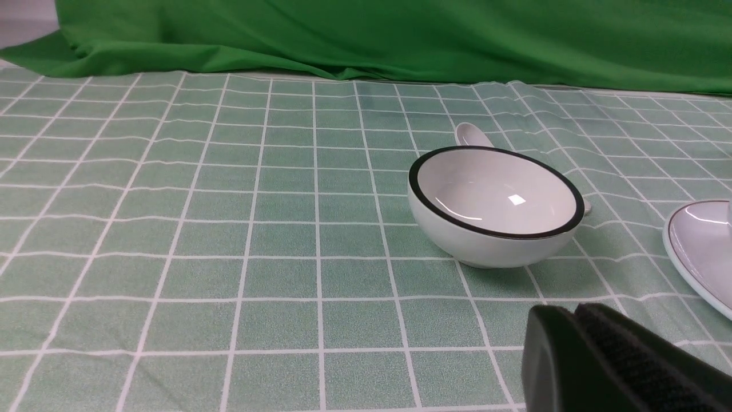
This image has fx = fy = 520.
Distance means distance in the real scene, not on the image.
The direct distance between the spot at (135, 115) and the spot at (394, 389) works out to 376 millimeters.
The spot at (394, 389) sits 271 millimeters from the camera.
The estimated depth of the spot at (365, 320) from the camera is 308 millimeters.
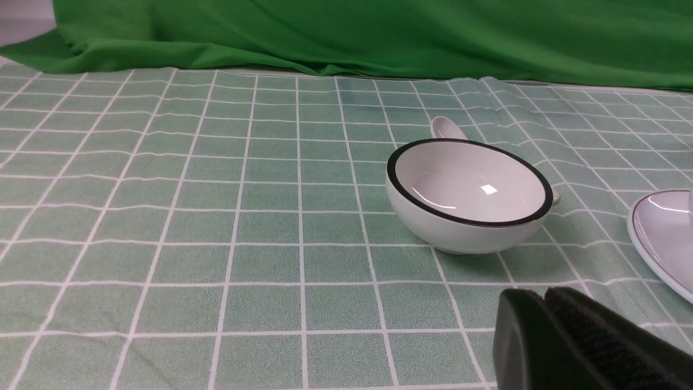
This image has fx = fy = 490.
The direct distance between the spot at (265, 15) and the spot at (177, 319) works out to 422 millimeters.
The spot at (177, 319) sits 286 millimeters from the camera.
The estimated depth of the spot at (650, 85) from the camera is 679 millimeters.
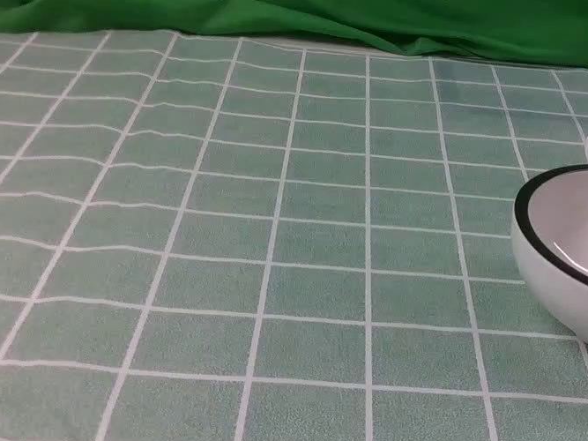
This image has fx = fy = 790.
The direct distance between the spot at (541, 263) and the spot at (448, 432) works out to 76 millimeters.
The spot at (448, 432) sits 298 millimeters from the camera.
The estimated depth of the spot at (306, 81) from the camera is 570 millimeters.
